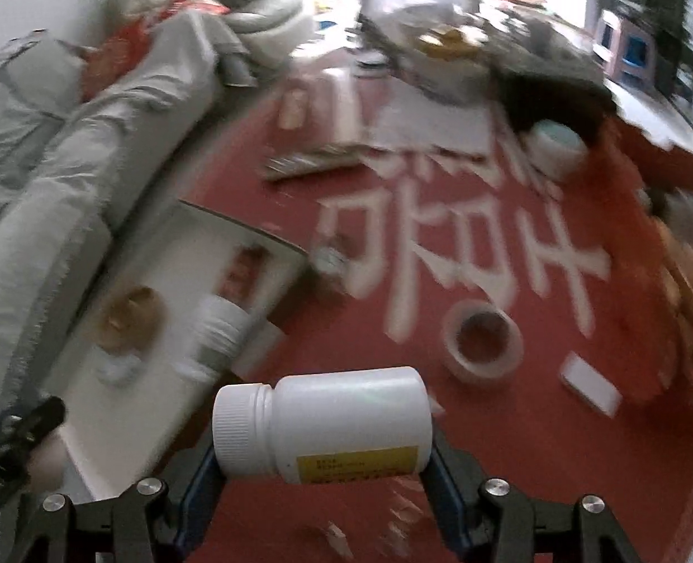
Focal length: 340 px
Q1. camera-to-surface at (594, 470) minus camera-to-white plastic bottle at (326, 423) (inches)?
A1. ~3.6 in

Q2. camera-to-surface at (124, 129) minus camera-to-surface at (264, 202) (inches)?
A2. ~18.6 in

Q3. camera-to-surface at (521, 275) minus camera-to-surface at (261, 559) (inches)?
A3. ~3.7 in

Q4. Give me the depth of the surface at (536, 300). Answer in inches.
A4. ~10.3 in

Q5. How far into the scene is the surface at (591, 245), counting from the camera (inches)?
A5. ~11.1 in

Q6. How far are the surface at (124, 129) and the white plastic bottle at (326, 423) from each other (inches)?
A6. ~46.0 in

